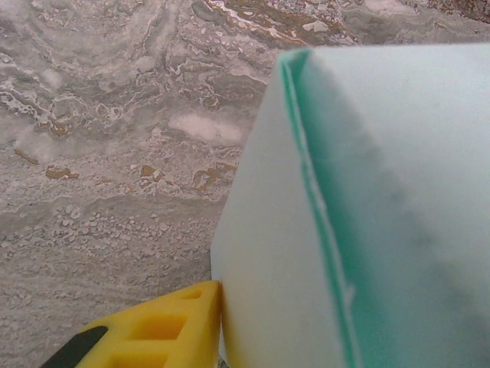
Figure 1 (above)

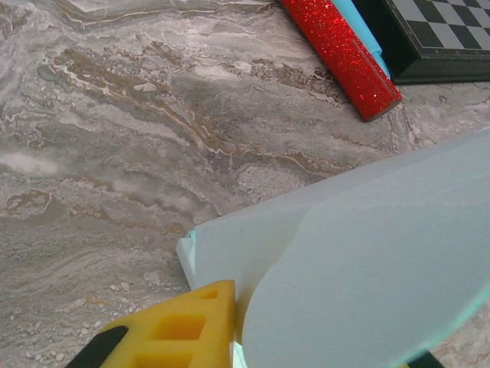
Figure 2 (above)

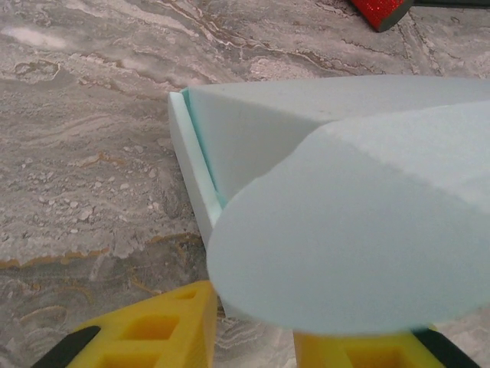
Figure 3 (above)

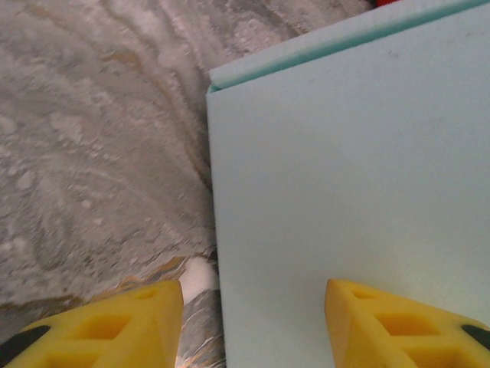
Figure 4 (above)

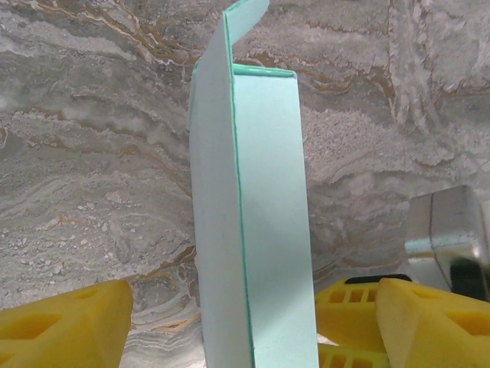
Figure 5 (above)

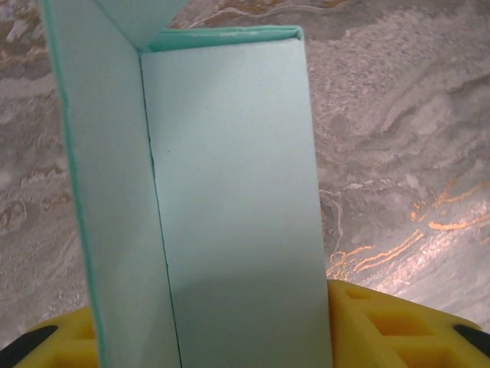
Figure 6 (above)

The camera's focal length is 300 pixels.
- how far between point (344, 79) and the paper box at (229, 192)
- 12.8 cm
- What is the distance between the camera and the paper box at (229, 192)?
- 6.9 cm
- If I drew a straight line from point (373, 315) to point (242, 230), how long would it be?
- 3.6 cm
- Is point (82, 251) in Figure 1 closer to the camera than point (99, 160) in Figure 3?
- Yes
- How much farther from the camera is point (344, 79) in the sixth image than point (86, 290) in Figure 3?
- 3.6 cm
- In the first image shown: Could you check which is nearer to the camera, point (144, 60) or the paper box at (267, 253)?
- The paper box at (267, 253)
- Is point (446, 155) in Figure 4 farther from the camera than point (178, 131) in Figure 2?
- No
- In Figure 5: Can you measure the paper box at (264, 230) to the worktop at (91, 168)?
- 14.5 cm
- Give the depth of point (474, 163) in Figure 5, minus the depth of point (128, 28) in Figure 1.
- 11.6 cm
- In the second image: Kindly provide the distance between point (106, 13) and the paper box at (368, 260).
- 28.3 cm
